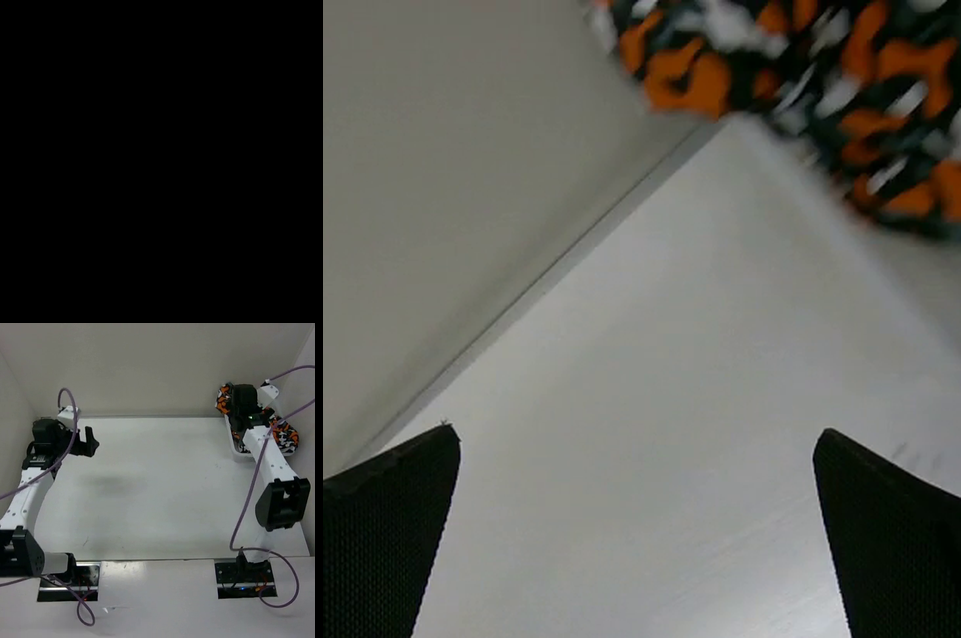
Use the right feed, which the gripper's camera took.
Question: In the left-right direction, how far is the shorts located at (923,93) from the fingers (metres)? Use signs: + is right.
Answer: 0.147

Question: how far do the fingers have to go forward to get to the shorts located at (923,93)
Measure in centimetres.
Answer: 24.1

